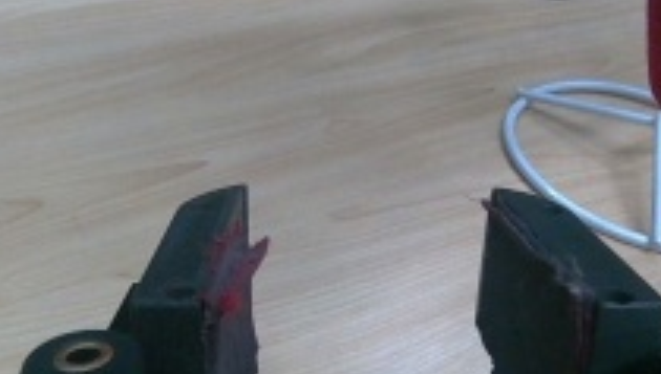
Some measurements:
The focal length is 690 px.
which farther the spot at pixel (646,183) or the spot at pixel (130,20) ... The spot at pixel (130,20)
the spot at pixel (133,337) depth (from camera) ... 7.5 cm
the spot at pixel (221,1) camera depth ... 43.0 cm
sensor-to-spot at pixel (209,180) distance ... 29.7 cm
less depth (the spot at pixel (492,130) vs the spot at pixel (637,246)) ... The spot at pixel (637,246)
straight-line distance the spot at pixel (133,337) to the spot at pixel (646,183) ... 31.9 cm
